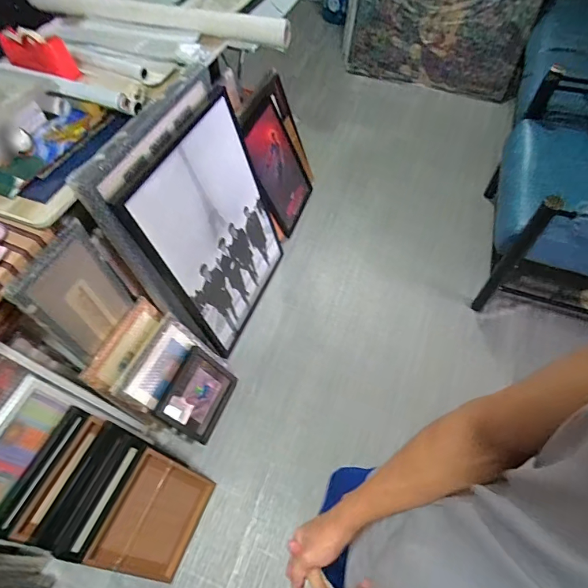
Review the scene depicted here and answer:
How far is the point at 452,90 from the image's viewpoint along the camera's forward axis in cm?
246.3

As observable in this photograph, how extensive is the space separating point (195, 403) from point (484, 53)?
247.7cm

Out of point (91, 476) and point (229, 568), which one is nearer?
point (91, 476)

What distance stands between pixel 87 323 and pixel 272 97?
4.014 ft

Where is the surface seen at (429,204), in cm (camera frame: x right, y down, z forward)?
(75.1, -49.8, 221.0)

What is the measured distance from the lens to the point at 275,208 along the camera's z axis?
5.743 feet

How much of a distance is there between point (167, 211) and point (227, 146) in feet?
1.15

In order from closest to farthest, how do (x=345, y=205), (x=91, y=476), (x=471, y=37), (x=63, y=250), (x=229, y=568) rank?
(x=63, y=250), (x=91, y=476), (x=229, y=568), (x=345, y=205), (x=471, y=37)

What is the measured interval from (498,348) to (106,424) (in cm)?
141.3

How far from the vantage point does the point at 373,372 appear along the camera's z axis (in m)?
1.58

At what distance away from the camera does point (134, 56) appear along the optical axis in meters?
1.22

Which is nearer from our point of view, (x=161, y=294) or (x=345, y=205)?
(x=161, y=294)

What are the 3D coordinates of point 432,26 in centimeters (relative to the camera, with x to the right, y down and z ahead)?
(82.1, -158.5, 235.5)

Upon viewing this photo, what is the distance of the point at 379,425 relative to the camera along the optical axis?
1.48m

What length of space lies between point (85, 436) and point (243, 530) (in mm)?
543

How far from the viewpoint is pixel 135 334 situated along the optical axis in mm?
1259

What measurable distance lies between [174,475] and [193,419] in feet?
0.61

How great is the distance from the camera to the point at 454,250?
2132 millimetres

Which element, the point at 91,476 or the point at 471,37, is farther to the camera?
the point at 471,37

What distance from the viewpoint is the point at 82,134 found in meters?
1.02

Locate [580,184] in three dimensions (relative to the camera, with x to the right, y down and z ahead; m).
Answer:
(0.911, -0.349, 1.264)

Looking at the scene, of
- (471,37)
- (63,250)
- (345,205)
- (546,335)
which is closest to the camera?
(63,250)

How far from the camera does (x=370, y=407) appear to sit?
4.951 ft
